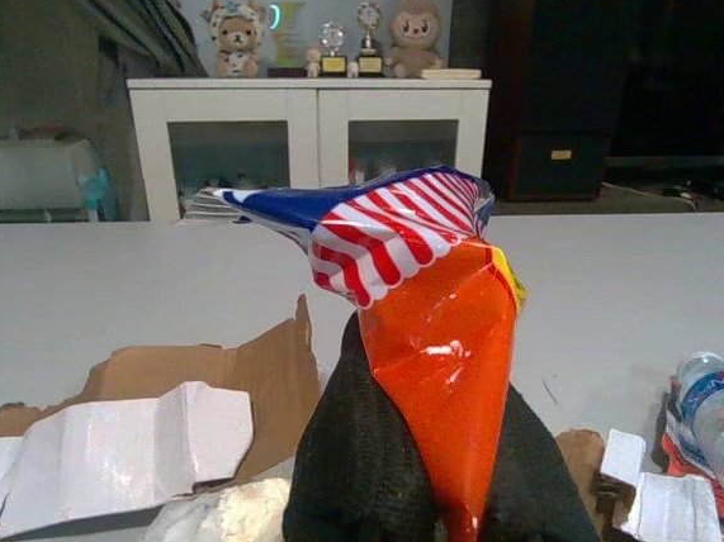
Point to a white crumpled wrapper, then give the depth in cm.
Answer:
(218,533), 22.6 cm

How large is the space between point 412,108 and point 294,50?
0.375 meters

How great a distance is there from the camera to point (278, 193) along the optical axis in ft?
0.254

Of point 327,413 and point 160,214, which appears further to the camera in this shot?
point 160,214

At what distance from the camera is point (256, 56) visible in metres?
1.212

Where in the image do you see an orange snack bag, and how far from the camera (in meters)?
(441, 345), 0.065 meters

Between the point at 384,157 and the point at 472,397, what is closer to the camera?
the point at 472,397

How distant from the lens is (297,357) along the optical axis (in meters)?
0.291

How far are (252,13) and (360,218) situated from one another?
1.263 metres

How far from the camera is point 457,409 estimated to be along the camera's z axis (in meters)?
0.061

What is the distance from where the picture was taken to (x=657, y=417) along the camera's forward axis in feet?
1.080

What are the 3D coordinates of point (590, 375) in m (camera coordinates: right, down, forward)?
(0.164, 0.075, 0.369)

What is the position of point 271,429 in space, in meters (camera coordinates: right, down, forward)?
(-0.048, 0.085, 0.274)

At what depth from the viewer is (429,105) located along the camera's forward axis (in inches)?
41.72

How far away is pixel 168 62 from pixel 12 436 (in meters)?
1.156

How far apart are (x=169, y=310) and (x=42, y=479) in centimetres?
22.3

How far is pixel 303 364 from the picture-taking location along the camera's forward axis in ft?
0.946

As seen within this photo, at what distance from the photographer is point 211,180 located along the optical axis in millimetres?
1092

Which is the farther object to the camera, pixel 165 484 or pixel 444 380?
pixel 165 484
